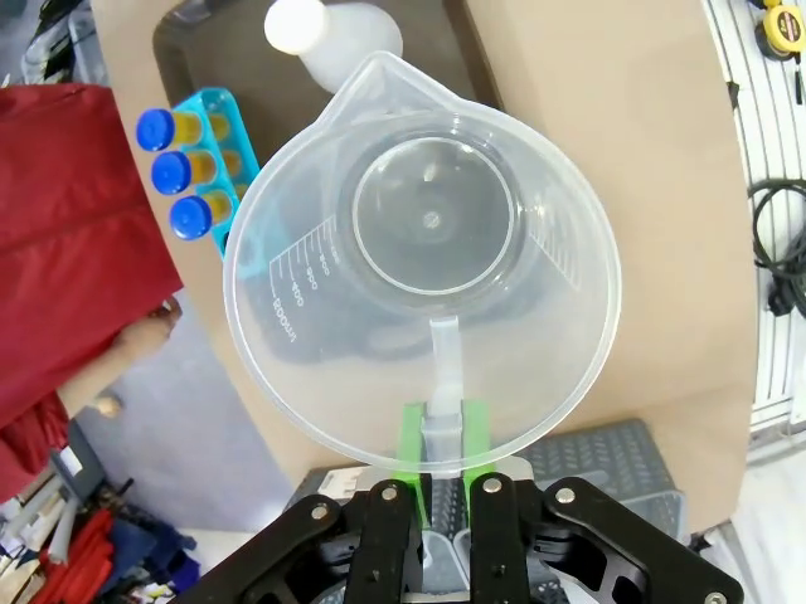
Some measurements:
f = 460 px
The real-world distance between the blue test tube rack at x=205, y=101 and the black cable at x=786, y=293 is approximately 27.9 inches.
